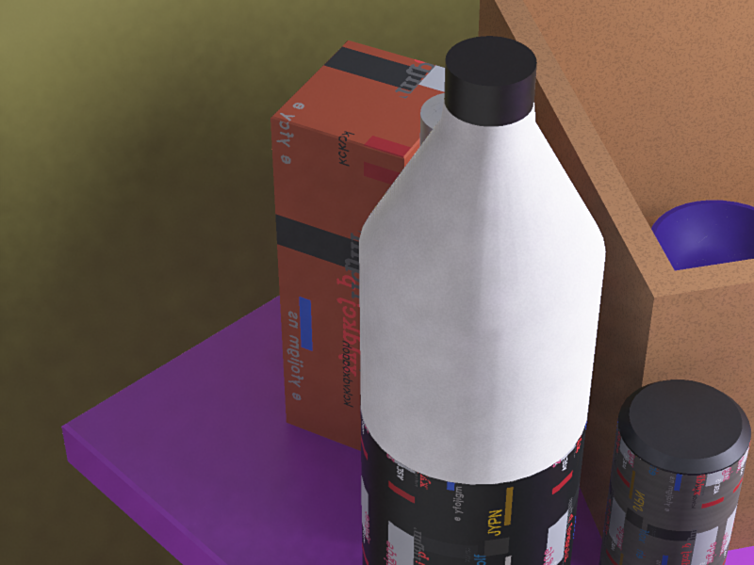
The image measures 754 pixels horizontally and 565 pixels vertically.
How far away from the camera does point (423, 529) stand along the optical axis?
0.642 metres

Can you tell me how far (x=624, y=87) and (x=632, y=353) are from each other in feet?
0.814

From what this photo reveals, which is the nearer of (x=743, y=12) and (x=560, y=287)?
(x=560, y=287)

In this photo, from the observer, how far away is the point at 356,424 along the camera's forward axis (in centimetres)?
83.3

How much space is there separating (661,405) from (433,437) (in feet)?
0.390

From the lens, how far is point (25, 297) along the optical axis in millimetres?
1051

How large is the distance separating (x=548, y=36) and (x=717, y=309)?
247 millimetres

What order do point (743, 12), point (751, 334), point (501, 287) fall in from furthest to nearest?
1. point (743, 12)
2. point (751, 334)
3. point (501, 287)

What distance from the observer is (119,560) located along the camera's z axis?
1255mm

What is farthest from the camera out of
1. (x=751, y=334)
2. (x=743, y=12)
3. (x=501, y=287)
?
(x=743, y=12)

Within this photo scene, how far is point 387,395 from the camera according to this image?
61.1cm

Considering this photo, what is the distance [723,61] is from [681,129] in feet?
0.152

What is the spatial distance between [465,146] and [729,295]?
0.586 ft

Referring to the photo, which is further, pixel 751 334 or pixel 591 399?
pixel 591 399

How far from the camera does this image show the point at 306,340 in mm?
813

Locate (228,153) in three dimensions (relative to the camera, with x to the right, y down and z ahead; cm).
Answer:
(-9.9, -8.6, 112.0)

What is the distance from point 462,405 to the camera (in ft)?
1.946

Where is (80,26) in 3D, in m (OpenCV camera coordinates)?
(-0.172, -0.148, 0.976)

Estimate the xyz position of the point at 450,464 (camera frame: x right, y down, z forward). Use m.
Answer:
(0.027, 0.067, 0.614)

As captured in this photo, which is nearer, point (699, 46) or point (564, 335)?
point (564, 335)

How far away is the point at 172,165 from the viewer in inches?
42.83

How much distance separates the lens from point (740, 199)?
991 millimetres

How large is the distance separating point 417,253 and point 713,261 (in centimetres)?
41.5
